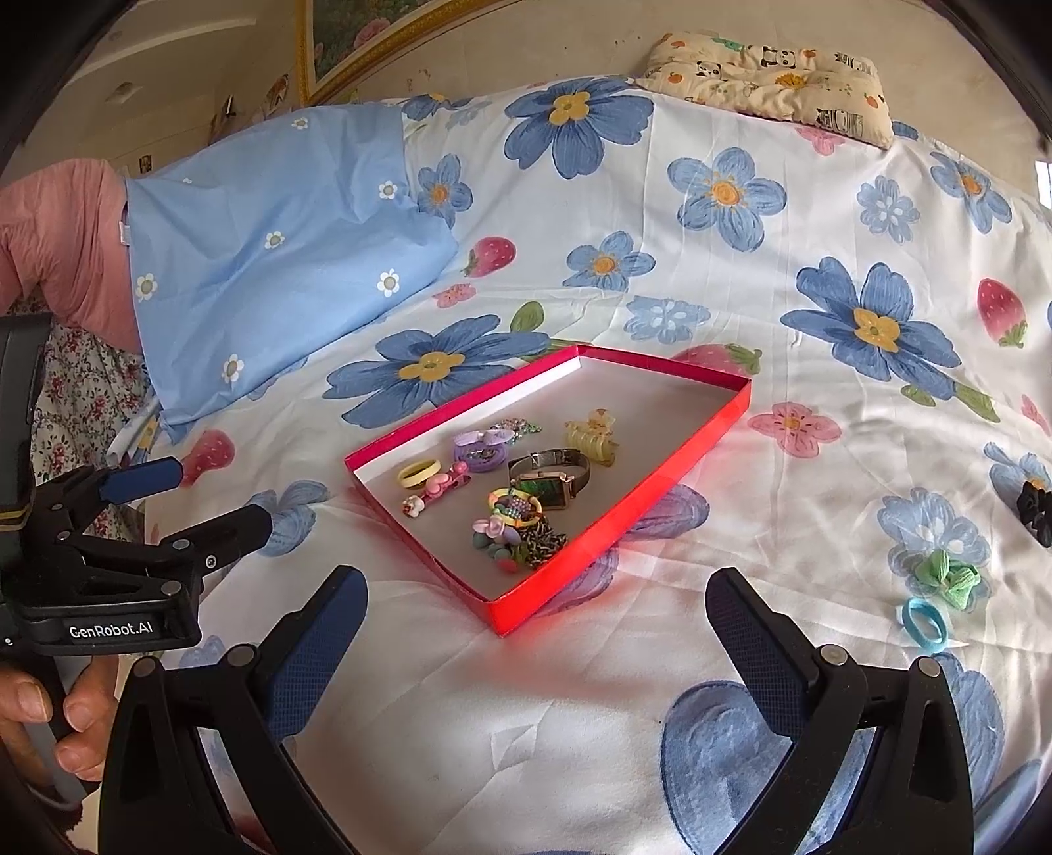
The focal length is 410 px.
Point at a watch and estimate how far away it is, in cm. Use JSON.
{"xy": [553, 488], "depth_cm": 25.3}
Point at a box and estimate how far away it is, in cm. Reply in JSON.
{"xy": [674, 411], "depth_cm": 33.7}
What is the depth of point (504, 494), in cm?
24.2
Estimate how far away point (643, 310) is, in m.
0.510
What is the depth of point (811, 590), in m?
0.167
